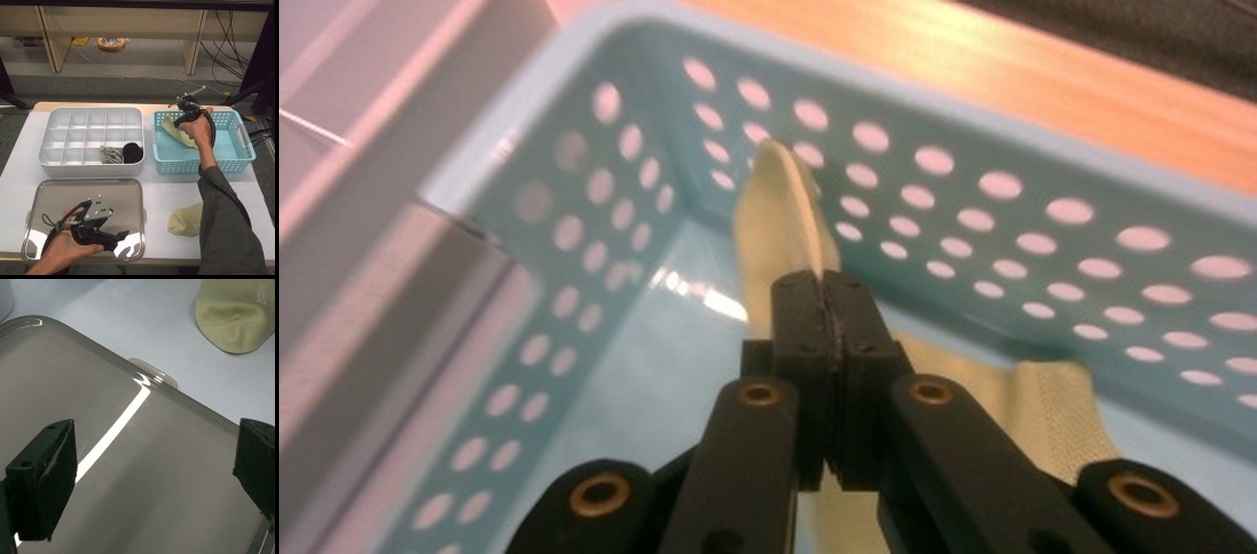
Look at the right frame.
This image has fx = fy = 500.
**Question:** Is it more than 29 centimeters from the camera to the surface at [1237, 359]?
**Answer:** No.

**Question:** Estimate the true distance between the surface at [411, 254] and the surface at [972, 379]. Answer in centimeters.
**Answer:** 15 centimeters.

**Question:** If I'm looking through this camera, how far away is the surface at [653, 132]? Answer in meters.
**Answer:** 0.14 meters.

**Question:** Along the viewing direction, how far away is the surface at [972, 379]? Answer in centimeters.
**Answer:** 16 centimeters.

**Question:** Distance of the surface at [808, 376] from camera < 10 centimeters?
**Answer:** Yes.

